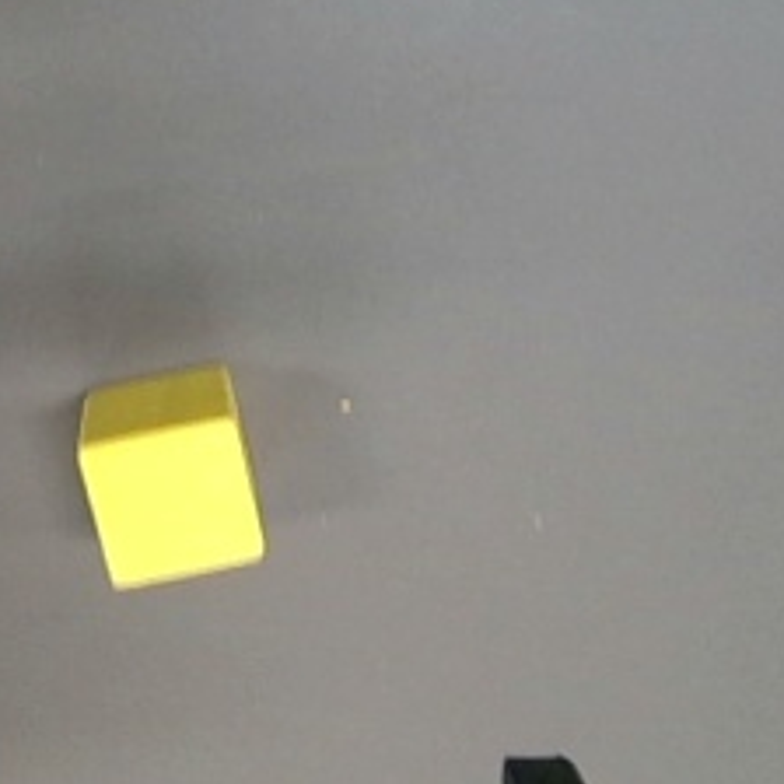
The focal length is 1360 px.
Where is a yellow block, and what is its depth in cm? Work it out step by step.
Pixel: (159, 442)
Opposite edges: (148, 380), (187, 576)
Apparent span = √((187 - 148)² + (576 - 380)²) = 200 px
Real span ≈ 6.5 cm
Depth = focal length × real span / apparent span = 1360 × 6.5 / 200 = 44.2 cm
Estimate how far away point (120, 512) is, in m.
0.423
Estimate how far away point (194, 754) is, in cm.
50.0
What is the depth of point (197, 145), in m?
0.433
